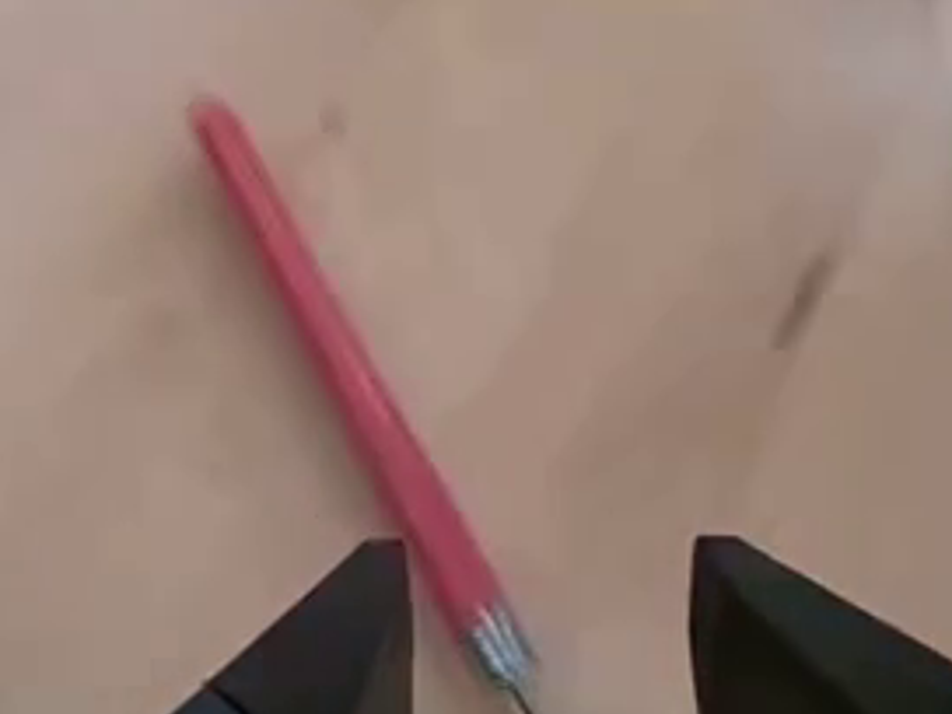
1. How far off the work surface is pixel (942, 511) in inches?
Pixel (942, 511) is 0.0 inches above the work surface.
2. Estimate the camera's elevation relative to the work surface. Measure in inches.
The camera is 6.7 inches above the work surface.
